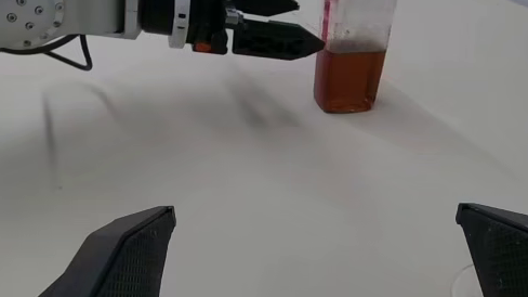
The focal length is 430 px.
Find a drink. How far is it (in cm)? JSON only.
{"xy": [346, 78], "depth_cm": 37.1}
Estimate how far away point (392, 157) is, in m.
0.341
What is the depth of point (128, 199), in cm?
29.2
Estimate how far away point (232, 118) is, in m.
0.376
